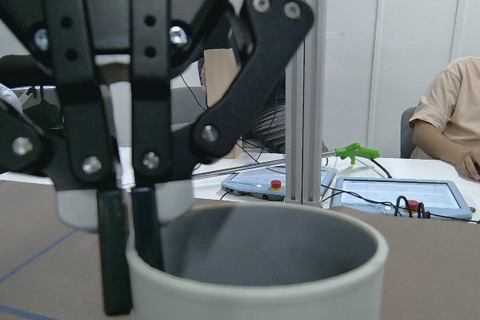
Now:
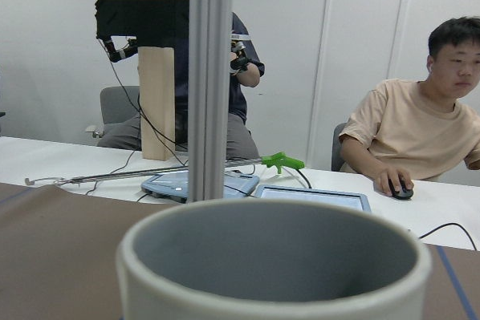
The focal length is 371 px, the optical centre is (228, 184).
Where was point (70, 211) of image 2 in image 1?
hidden
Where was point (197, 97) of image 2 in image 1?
[296, 95]
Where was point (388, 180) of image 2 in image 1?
[473, 164]
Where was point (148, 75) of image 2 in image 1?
[214, 76]
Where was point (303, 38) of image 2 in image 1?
[357, 23]
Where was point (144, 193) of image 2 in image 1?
[224, 192]
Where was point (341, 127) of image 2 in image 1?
[410, 112]
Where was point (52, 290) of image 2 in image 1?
hidden
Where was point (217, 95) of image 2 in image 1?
[316, 92]
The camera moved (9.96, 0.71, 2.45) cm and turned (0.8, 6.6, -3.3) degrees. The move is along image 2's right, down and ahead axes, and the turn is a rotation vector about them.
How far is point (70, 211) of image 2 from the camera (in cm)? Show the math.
In image 1: hidden, so can't triangulate
Depth by eye ≈ 69.3 cm
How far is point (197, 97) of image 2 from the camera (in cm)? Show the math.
In image 1: (296, 95)
Lens distortion: small
Without the rotation = (296, 95) rotated by (-0.8, -6.6, 3.3) degrees = (257, 105)
Shift in x = 257 − 197 = 60 px
Pixels from centre = 257 − 228 = 29 px
Depth = (focal length × move right − pixels from centre × move ahead) / shift = (371 × 9.96 − 29 × 2.45) / 60 = (3695.16 − 71.05) / 60 = 3624.11 / 60 = 60.4 cm
